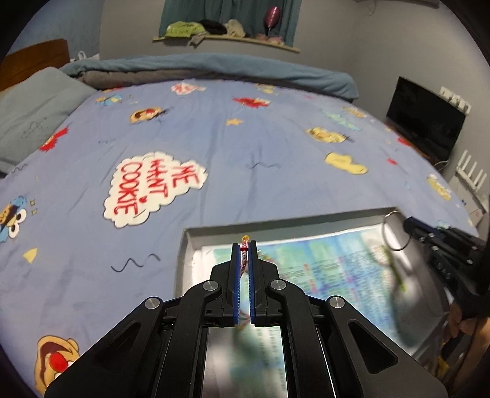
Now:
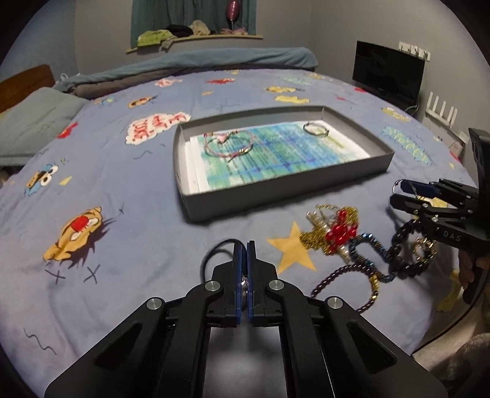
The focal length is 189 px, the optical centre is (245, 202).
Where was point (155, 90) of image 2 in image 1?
[169, 98]
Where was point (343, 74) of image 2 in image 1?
[377, 109]
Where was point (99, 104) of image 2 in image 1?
[101, 103]
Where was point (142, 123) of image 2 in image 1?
[134, 171]
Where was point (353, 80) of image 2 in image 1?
[387, 117]
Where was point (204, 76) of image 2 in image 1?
[232, 89]
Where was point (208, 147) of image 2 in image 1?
hidden
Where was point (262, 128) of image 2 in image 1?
[315, 243]
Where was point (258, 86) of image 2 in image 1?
[299, 124]
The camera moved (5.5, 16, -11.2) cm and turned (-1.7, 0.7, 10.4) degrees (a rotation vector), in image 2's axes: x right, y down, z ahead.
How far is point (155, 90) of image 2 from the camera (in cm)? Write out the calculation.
Match in image 1: (169, 98)
Lens distortion: too large to triangulate
Estimated depth ≈ 63.3 cm
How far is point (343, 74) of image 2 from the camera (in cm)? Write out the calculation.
Match in image 1: (377, 109)
Lens distortion: too large to triangulate
Estimated depth ≈ 148.4 cm
